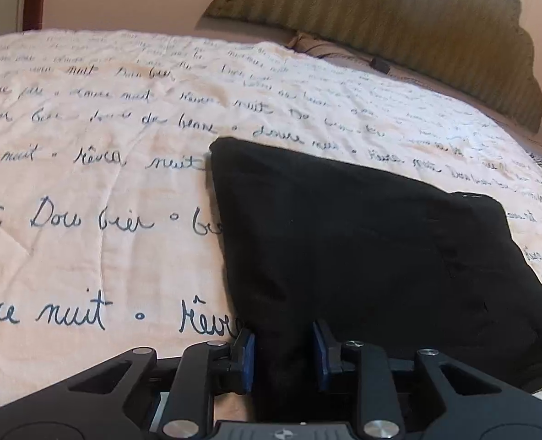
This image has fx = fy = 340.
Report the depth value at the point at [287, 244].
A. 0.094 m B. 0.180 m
B
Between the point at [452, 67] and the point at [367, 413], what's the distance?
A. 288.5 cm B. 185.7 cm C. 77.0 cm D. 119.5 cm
B
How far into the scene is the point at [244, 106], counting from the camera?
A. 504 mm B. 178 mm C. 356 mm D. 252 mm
C
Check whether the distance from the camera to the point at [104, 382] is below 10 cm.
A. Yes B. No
A
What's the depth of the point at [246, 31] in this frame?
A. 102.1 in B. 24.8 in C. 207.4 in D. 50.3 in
D
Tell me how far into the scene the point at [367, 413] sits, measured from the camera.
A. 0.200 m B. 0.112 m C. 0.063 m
C
